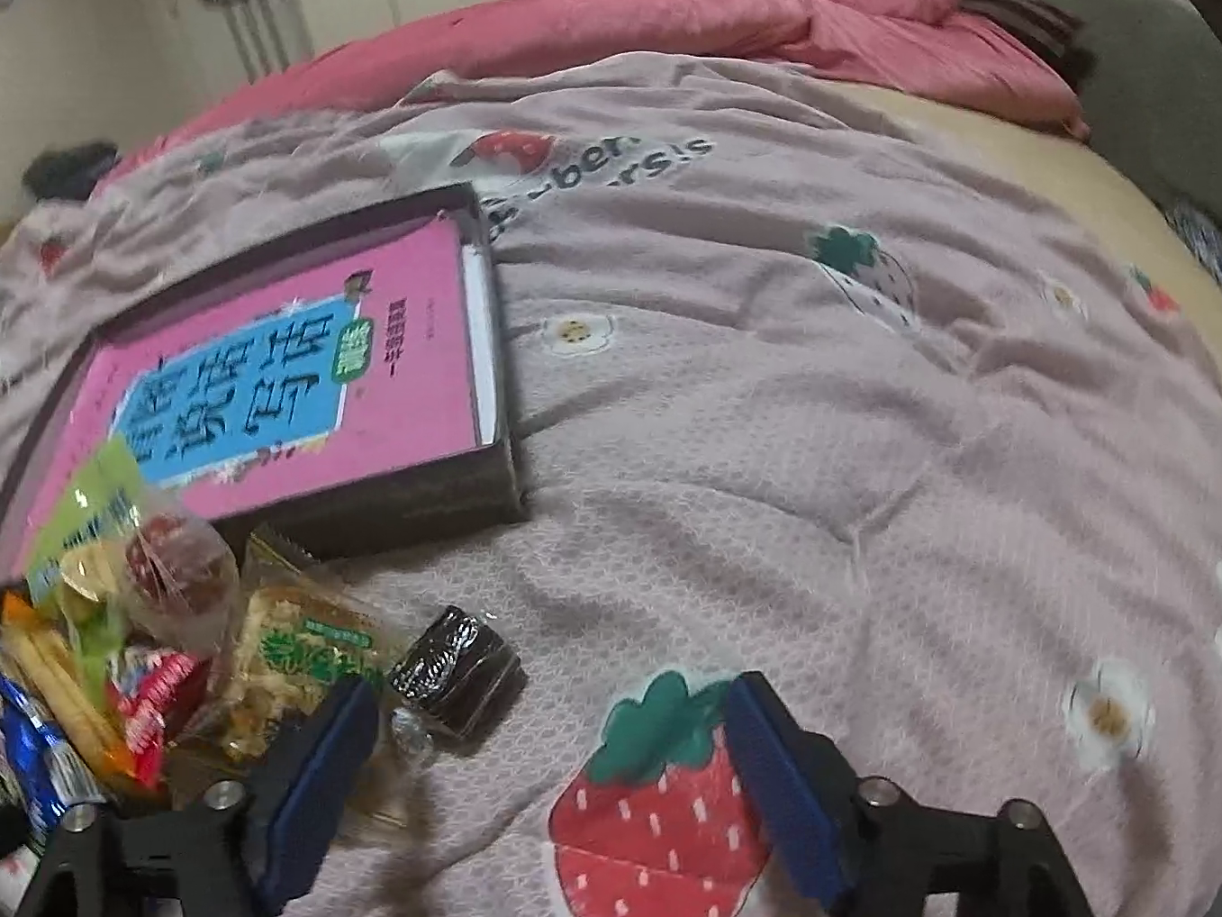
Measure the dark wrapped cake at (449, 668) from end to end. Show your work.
True size ≈ 3.1 cm
Edges: (417, 639), (502, 715)
Size in pixels = √((502 - 417)² + (715 - 639)²) = 114 px
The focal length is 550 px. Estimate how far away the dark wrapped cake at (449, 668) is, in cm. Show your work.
Depth = focal length · true size / size in pixels = 550 · 3.1 / 114 = 15.0 cm
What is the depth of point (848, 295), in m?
0.21
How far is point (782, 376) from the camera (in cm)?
17.8
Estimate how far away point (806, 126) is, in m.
0.31
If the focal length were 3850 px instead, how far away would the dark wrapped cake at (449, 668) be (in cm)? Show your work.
Depth = focal length · true size / size in pixels = 3850 · 3.1 / 114 = 104.7 cm
